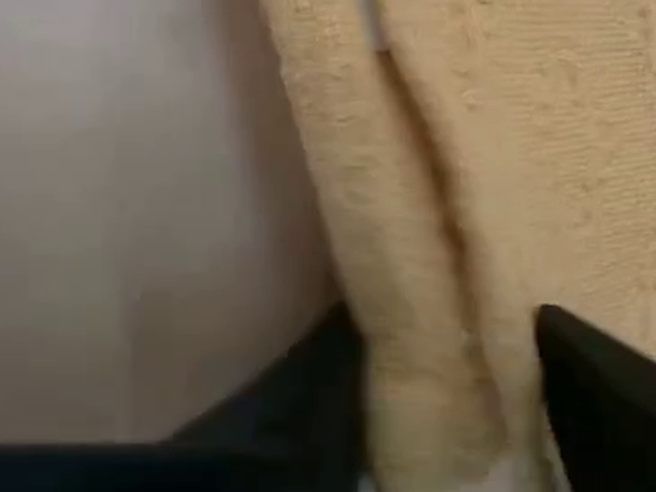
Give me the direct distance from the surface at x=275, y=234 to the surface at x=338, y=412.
About 3.9 centimeters.

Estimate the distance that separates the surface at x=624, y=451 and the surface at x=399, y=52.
About 6.9 centimeters.

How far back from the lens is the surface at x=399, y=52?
About 9.5 centimeters.

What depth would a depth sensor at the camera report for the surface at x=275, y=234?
About 10.9 centimeters.

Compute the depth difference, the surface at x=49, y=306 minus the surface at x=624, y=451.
About 2.5 centimeters.

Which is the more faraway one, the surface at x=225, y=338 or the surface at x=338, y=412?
The surface at x=225, y=338.

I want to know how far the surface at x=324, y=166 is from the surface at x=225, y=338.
About 3.8 centimeters.

